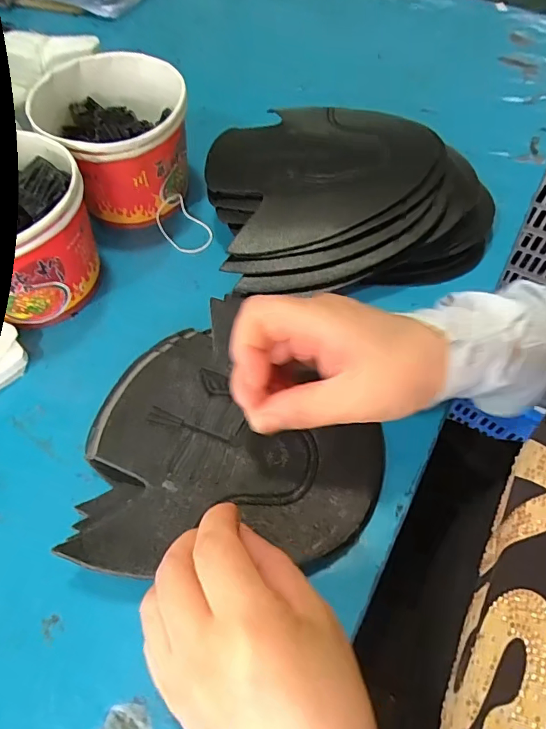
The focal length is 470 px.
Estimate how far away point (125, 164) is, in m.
0.35
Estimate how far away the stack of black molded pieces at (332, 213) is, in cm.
40.6
